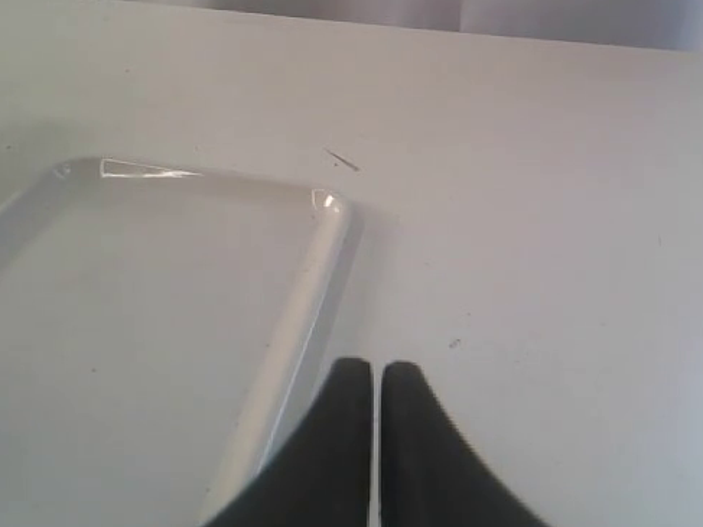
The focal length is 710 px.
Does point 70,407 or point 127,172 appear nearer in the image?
point 70,407

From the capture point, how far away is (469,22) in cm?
67.4

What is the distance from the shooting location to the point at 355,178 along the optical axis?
45.8 cm

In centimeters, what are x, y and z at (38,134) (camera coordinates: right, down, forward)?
(-21.7, -9.0, 50.1)

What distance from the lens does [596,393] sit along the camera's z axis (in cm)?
31.9

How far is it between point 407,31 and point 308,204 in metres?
0.301

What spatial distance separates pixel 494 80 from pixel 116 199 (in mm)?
315

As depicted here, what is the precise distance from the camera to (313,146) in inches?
19.23

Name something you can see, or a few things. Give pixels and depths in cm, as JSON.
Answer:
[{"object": "tray", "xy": [324, 263], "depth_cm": 39.0}]

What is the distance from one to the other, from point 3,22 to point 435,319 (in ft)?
1.784

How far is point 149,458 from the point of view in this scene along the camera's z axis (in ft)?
0.970

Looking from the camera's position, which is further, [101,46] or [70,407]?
[101,46]

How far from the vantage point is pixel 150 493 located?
283 millimetres

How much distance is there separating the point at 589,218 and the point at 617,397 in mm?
138

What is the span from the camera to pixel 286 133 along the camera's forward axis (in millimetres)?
503

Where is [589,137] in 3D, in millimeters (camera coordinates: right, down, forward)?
(170, -89, 498)

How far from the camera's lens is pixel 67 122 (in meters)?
0.517

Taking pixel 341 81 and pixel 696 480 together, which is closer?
pixel 696 480
